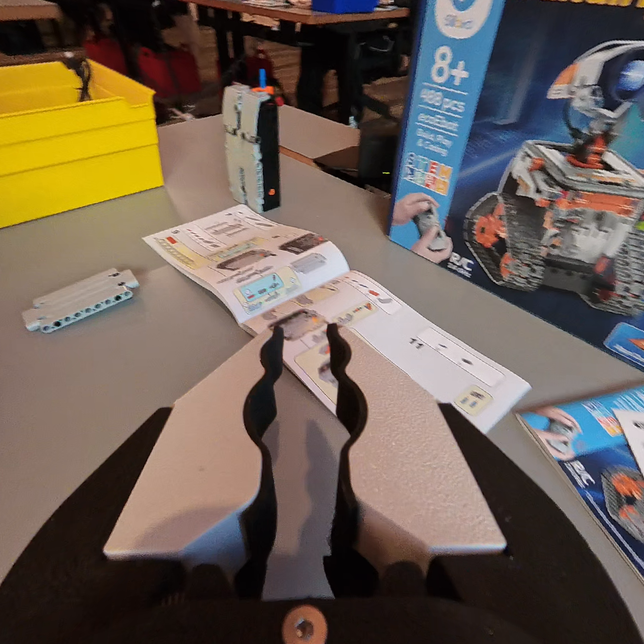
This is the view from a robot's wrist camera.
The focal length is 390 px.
The camera sees the point at (613, 435) at a depth of 24.2 centimeters.
For the point at (153, 199) versus the point at (280, 324), the deeper object is the point at (153, 199).
From the camera's viewpoint, the closer of the point at (315, 516) and the point at (593, 181) is the point at (315, 516).
The point at (576, 138) appears at a camera distance of 26.5 centimeters.
The distance between the lens and the point at (324, 450) is 22.9 centimeters.
The Euclidean distance from the point at (153, 199) to the point at (324, 450) measures 39.4 centimeters.
